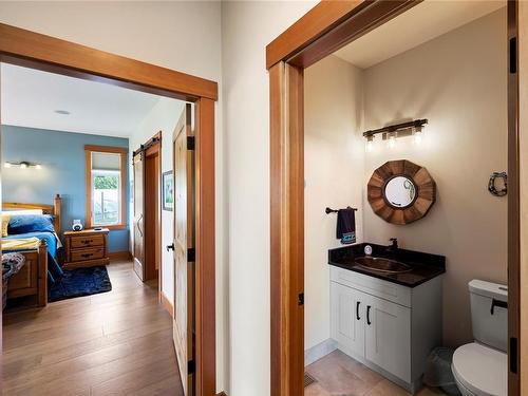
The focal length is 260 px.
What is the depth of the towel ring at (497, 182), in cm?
184.3
